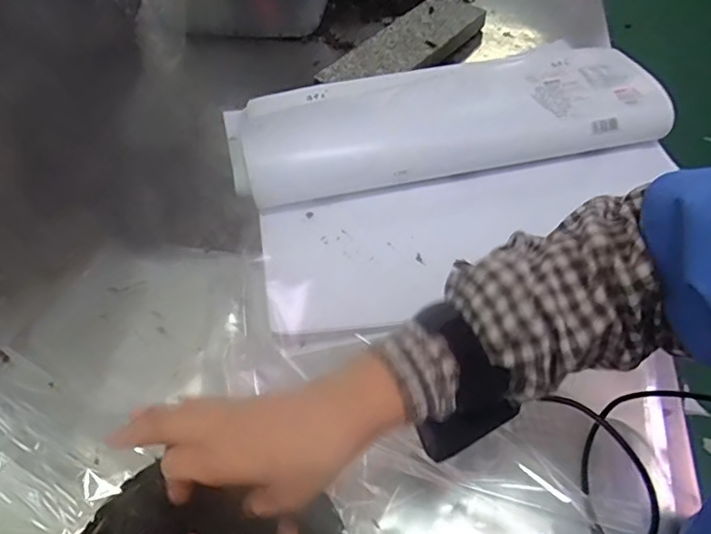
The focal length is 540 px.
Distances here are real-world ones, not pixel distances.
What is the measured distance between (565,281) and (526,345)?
4.8 centimetres

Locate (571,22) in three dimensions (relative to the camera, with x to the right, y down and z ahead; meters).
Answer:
(0.398, -0.451, 0.973)

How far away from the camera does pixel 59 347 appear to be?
1.778 ft

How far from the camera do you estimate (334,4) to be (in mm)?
902

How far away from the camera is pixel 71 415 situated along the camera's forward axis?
49.7 cm

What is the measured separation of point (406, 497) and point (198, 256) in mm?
336

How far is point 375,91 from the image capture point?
662mm

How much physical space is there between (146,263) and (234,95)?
0.312 meters

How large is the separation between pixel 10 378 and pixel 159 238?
0.201 m

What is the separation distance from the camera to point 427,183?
624mm

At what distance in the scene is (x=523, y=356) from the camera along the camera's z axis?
1.038 feet

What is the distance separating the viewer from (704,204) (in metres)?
0.274

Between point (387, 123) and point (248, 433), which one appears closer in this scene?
point (248, 433)

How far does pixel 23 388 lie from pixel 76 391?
0.157 ft

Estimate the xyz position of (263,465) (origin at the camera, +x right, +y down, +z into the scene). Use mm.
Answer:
(-54, 115, 318)

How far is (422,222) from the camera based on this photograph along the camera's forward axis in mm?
599

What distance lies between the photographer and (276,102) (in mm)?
694

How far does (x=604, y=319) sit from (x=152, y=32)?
2.397ft

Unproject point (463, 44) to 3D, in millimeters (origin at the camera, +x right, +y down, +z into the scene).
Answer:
(171, -353, 839)

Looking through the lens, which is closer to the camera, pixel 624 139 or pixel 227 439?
pixel 227 439

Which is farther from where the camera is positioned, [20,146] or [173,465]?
[20,146]

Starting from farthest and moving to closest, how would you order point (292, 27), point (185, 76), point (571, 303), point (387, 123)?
point (292, 27) > point (185, 76) > point (387, 123) > point (571, 303)

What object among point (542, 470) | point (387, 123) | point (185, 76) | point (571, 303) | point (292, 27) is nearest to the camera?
point (571, 303)
